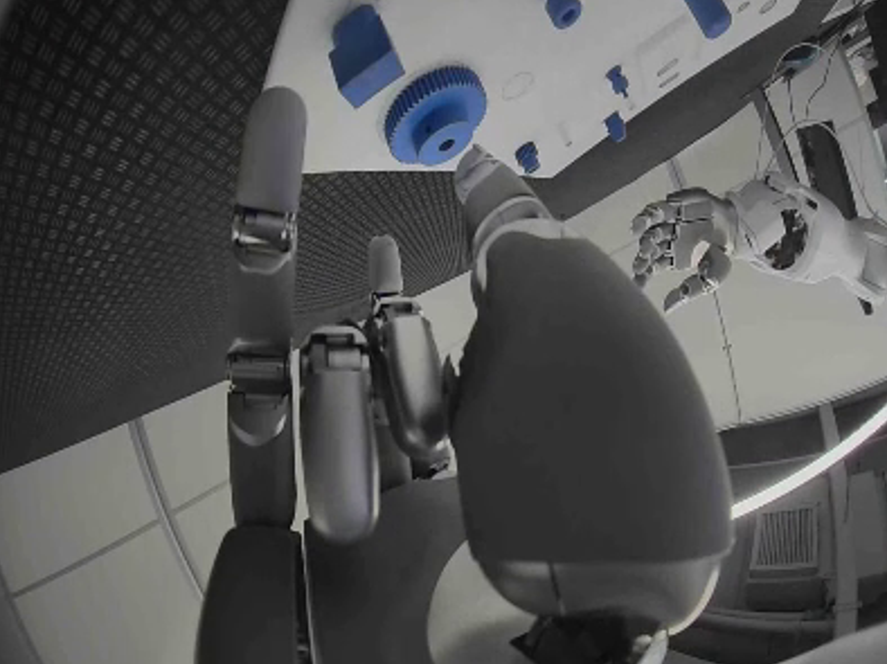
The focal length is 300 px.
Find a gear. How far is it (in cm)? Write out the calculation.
Pixel: (433, 115)
Opposite edges: (396, 157), (475, 77)
Span in pixels = sqrt((475 - 396)**2 + (157 - 77)**2) = 112 px
Actual span ~ 5.6 cm
Depth = focal length * actual span / span in pixels = 300 * 5.6 / 112 = 15.0 cm
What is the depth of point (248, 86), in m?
0.097
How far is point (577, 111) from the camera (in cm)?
25.3
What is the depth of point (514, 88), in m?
0.178
